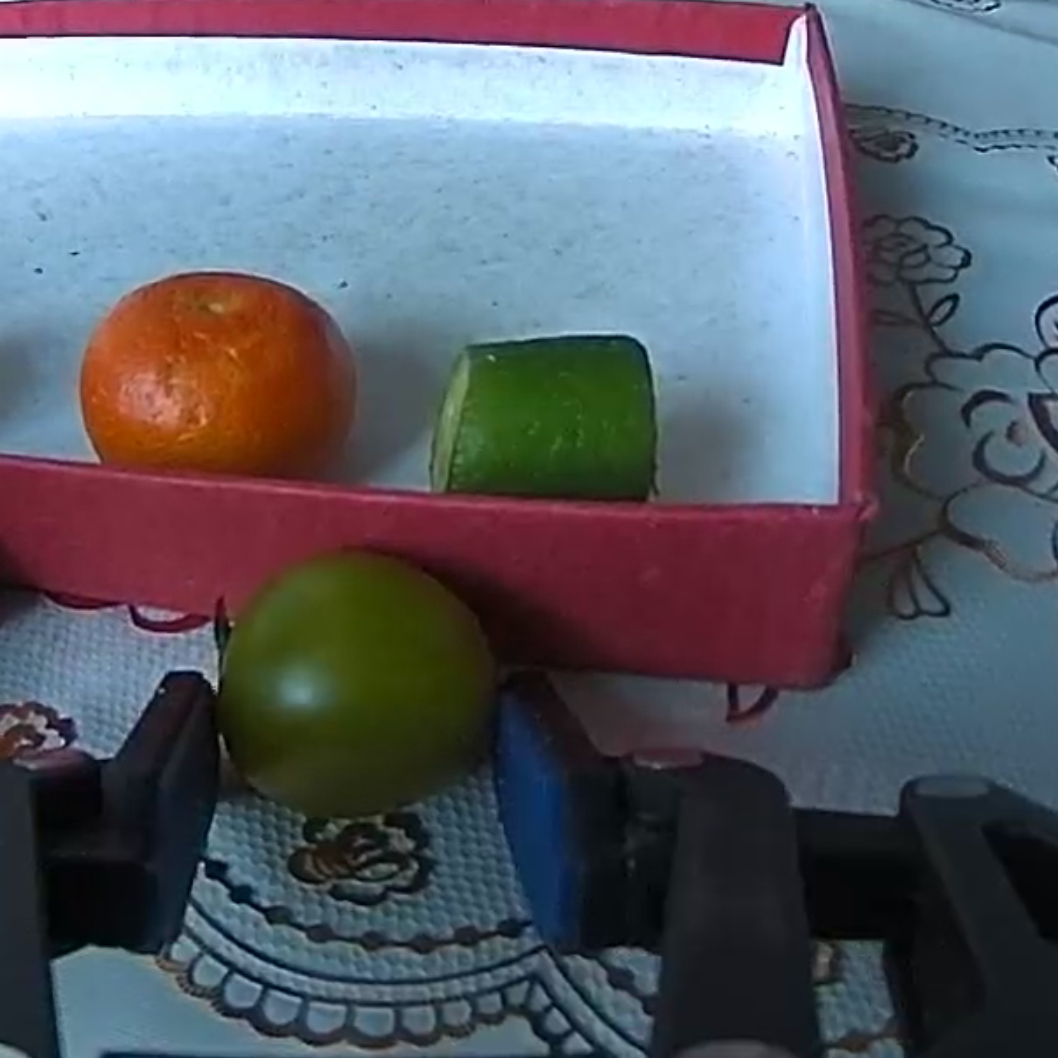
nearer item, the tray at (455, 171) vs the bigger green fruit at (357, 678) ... bigger green fruit
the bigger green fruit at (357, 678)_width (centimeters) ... 3.0
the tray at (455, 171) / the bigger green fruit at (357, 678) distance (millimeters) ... 196
